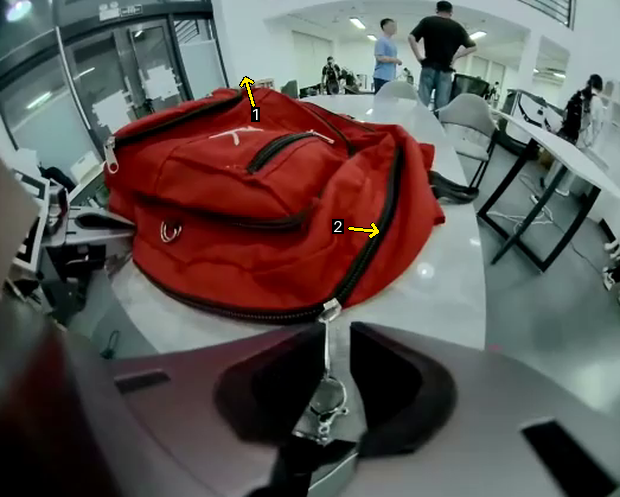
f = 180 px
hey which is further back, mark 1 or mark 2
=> Mark 1, by depth.
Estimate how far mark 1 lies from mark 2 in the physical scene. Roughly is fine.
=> About 407 cm, straight-line.
